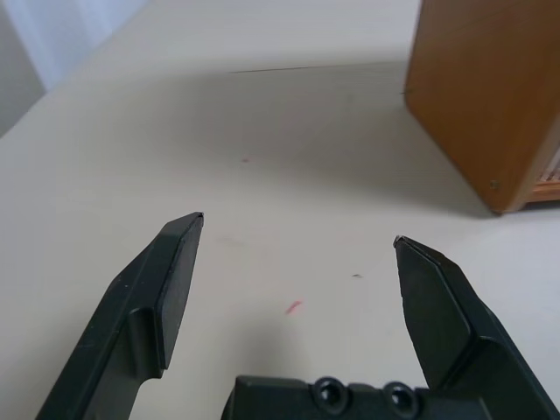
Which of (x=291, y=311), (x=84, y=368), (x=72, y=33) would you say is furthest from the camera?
(x=72, y=33)

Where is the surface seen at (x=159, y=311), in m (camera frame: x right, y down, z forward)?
(-0.024, 0.020, 0.067)

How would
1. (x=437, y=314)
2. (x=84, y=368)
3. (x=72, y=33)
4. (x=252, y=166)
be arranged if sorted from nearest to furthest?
(x=84, y=368)
(x=437, y=314)
(x=252, y=166)
(x=72, y=33)

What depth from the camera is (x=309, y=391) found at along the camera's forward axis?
0.06m

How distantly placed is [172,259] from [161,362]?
0.02m

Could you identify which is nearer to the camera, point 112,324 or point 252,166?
point 112,324

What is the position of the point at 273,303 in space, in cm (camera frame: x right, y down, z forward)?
(-0.3, 4.2, 15.4)

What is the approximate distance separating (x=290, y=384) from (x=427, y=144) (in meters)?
0.22

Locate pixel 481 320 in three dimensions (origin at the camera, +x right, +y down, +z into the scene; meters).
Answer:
(0.042, 0.023, 0.070)

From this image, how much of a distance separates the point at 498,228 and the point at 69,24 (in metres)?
0.61

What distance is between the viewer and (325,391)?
6.3 centimetres

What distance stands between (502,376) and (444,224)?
0.13 m

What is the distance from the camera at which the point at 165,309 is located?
0.07m

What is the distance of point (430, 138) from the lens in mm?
241

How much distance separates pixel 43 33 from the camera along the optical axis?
1.564 ft

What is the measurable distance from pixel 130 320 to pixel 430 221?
0.17 m

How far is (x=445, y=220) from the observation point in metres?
0.19

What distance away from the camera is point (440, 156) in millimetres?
227

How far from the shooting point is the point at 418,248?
0.308 feet

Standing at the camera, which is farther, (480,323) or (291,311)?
(291,311)

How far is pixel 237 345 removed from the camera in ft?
0.46

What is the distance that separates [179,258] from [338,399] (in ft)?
0.15
